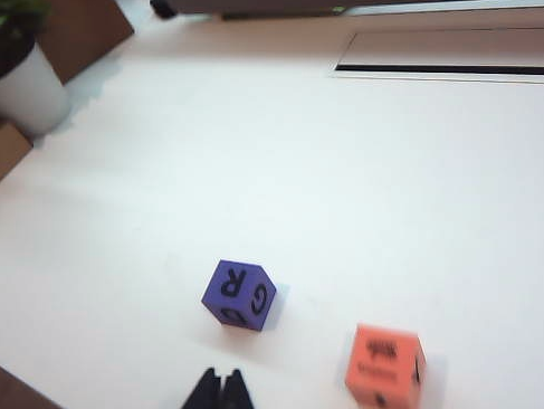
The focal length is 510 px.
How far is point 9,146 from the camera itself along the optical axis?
2.916 feet

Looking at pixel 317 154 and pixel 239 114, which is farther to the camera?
pixel 239 114

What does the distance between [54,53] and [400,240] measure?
0.803 meters

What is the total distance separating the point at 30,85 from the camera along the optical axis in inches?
34.49

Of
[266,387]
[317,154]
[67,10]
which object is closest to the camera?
[266,387]

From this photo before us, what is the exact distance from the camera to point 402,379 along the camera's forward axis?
397 mm

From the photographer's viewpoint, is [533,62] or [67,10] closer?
[533,62]

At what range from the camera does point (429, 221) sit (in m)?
0.536

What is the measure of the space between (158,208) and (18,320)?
225 mm

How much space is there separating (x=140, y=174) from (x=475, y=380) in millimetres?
535

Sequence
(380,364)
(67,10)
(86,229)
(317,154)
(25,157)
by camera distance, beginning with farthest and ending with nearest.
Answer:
1. (67,10)
2. (25,157)
3. (86,229)
4. (317,154)
5. (380,364)

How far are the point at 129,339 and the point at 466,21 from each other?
2.025 feet

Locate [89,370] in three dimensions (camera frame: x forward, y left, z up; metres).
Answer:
(0.571, 0.202, -0.184)

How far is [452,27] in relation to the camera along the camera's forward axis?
2.375 ft

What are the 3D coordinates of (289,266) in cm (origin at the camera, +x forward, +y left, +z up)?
(56.4, -2.0, -6.9)

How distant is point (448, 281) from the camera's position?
488 millimetres

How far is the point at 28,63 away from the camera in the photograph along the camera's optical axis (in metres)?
0.862

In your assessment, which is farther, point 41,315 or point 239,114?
point 239,114

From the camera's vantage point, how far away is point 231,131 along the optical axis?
75.4 cm

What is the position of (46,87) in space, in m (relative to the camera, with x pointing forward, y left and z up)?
(0.906, 0.402, 0.208)

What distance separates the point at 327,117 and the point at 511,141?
0.236 m

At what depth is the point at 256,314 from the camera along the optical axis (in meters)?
0.508

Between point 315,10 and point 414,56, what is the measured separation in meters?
0.248
